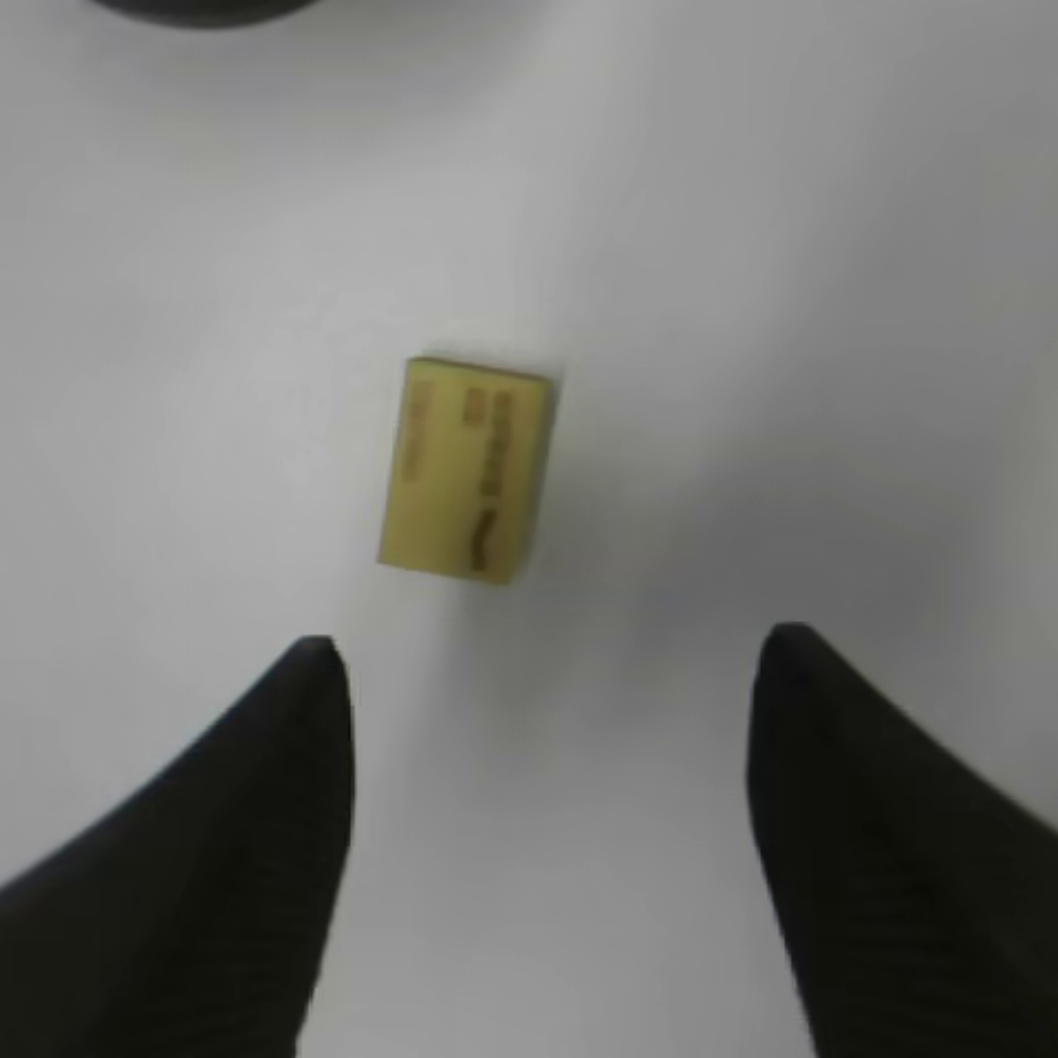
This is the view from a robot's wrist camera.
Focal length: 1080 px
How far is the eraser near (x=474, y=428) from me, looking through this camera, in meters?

~0.153 m

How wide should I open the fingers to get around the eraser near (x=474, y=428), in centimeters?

~2.1 cm

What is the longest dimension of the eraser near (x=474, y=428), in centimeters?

~3.0 cm

